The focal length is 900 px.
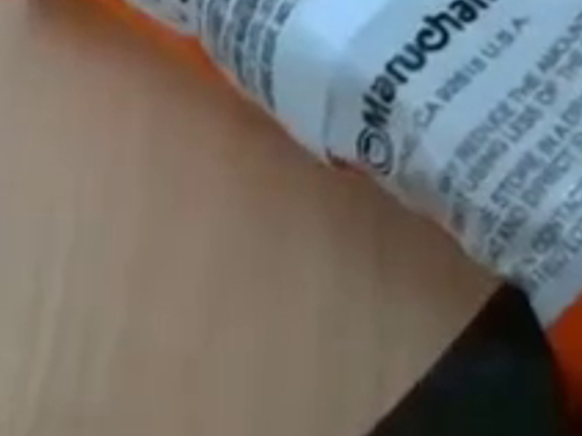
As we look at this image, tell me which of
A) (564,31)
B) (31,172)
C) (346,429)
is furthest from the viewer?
(31,172)

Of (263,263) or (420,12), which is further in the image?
(263,263)

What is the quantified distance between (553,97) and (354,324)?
4.4 cm

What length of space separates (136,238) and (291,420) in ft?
0.110

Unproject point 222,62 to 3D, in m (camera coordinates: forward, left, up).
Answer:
(0.105, 0.008, 0.018)

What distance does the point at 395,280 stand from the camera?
0.116 m

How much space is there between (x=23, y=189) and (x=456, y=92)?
72 mm

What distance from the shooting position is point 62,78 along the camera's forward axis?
140 mm

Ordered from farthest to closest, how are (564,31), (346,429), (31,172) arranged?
(31,172)
(346,429)
(564,31)

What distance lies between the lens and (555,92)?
0.274 feet

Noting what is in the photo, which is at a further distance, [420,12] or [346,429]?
[346,429]

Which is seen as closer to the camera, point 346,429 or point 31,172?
point 346,429

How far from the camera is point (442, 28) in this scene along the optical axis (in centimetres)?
8.9

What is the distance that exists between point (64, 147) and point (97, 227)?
0.014 meters

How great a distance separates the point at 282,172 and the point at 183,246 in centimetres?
1.6

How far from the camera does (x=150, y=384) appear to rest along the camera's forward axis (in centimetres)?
12.0

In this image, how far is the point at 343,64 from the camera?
9.1 cm

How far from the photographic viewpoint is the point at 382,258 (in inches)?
4.62

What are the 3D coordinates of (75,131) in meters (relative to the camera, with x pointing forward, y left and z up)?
(0.136, 0.030, 0.013)

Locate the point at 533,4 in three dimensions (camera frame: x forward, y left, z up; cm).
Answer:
(8.7, -2.4, 2.2)

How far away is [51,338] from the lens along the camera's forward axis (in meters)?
0.126

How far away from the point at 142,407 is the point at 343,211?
0.115 ft

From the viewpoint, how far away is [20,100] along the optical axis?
0.462ft
